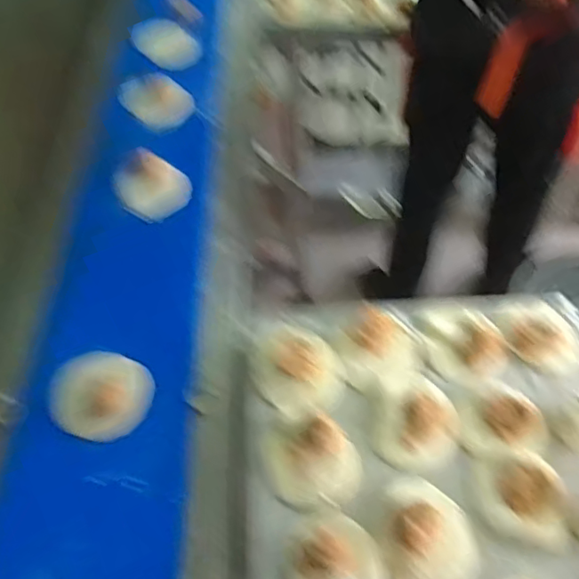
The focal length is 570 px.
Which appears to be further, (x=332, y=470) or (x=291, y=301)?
(x=291, y=301)

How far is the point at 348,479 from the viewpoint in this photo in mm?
549

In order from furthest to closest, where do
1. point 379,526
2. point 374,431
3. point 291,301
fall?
point 291,301
point 374,431
point 379,526

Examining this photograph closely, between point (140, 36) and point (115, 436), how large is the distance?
2.513 ft

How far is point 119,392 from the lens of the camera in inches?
25.20

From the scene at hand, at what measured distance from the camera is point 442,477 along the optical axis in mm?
557

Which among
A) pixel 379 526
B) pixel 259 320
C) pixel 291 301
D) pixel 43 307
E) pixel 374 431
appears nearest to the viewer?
pixel 379 526

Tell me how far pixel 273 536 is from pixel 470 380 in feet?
0.897

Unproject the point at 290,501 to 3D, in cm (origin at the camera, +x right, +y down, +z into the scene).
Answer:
(0.2, 20.7, 54.1)

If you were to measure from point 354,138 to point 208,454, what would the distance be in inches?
72.73

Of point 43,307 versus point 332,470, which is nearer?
point 332,470

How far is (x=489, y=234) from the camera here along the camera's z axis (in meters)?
1.605

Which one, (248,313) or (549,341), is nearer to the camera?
(549,341)

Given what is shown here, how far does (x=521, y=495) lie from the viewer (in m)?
0.528

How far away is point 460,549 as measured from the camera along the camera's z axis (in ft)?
1.641

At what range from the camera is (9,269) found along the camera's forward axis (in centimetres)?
85.1

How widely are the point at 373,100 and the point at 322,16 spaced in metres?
1.069

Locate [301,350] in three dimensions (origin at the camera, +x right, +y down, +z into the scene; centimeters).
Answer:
(1.4, 6.8, 61.3)

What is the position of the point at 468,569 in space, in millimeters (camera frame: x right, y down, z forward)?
(162, 254, 490)

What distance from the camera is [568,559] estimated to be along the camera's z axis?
50.4 cm

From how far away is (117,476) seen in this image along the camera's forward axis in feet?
1.951

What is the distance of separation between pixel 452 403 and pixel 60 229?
65.7 centimetres

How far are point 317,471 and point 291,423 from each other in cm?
5.4
